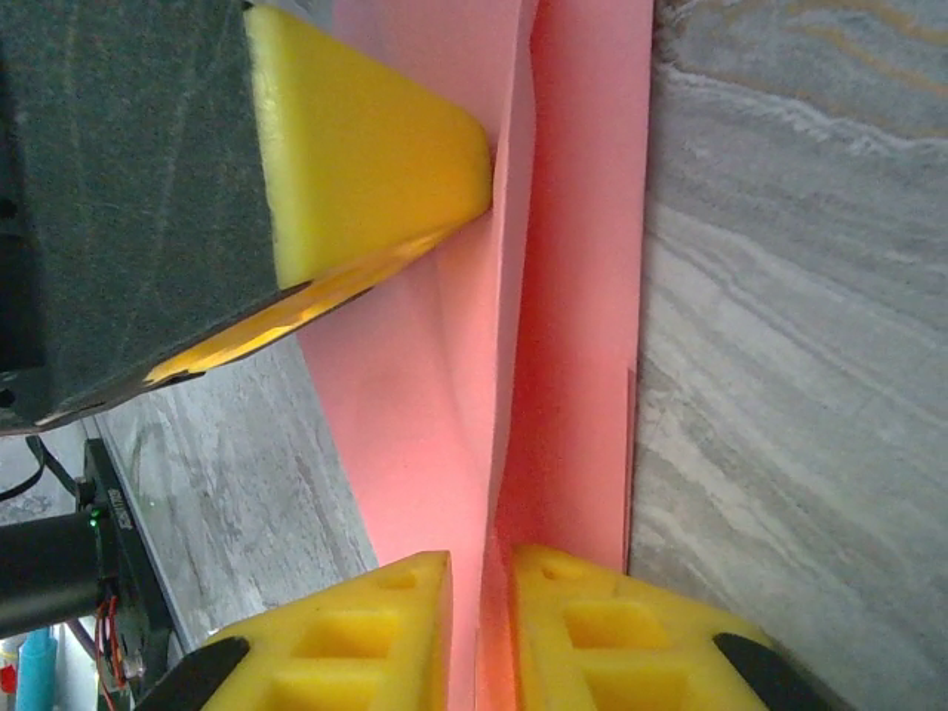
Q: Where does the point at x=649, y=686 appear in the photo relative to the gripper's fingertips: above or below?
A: below
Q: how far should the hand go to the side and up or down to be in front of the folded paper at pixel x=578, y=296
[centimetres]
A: right 1.5 cm; up 4.2 cm
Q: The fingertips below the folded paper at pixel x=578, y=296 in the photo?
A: yes
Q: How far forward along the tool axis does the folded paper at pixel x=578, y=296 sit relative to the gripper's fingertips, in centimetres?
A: roughly 1.4 cm
